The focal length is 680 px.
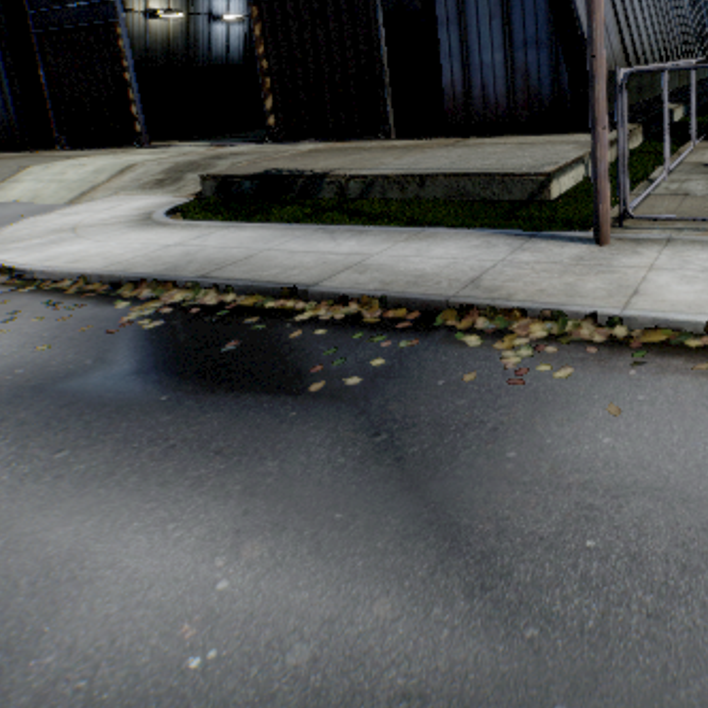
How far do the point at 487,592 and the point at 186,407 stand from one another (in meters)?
3.37

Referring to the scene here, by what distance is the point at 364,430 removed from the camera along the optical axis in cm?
528

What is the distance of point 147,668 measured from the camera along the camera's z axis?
11.9 ft

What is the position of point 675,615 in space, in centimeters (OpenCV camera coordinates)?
(151, 121, 318)

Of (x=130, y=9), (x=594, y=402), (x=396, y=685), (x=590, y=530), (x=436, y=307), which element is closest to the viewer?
(x=396, y=685)

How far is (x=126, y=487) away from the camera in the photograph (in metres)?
5.13

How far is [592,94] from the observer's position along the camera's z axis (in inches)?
296

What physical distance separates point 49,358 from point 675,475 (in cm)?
624

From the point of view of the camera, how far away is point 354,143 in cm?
1949

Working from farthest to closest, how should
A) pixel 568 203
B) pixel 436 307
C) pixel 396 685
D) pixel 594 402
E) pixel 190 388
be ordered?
pixel 568 203 > pixel 436 307 > pixel 190 388 > pixel 594 402 > pixel 396 685

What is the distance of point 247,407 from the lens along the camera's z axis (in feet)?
19.6

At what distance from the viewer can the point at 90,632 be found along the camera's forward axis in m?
3.92

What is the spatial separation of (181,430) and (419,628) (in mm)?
2904

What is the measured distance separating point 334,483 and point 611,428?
75.7 inches

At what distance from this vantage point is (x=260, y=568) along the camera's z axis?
409cm

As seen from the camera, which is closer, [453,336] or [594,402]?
[594,402]

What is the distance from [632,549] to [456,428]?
170 centimetres

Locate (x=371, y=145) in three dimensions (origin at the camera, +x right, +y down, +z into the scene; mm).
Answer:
(505, -5789, 18413)

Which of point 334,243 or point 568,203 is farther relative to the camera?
point 568,203

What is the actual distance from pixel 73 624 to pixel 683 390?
4.12 metres

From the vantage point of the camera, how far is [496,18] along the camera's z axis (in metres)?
16.4

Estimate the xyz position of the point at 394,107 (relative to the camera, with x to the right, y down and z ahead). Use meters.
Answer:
(1.19, -7.21, 19.14)

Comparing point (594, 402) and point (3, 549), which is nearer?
point (3, 549)
